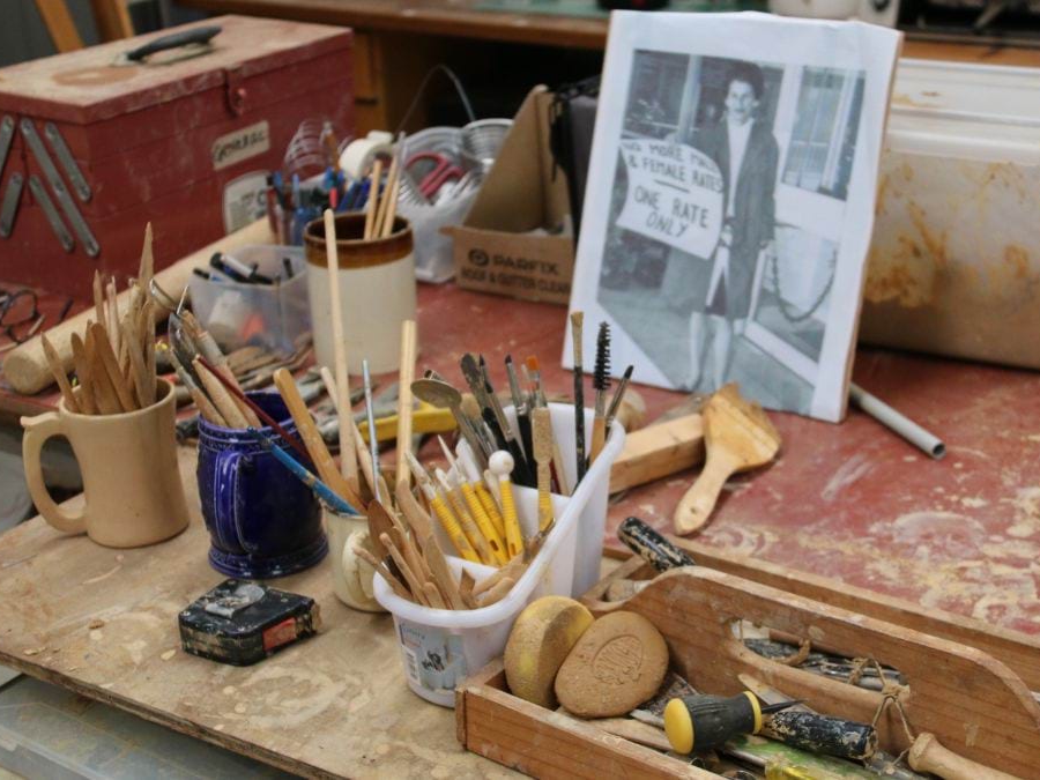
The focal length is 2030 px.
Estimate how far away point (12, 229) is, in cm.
222.7
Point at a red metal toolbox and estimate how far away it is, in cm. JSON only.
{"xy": [138, 145], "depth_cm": 217.1}
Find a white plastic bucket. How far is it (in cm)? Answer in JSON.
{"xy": [546, 577], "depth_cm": 155.6}
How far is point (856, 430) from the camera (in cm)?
192.8
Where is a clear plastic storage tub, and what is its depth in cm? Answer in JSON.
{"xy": [1035, 207], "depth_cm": 195.3}
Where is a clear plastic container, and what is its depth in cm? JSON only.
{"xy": [93, 738], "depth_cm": 160.2}
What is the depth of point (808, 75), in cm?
193.0
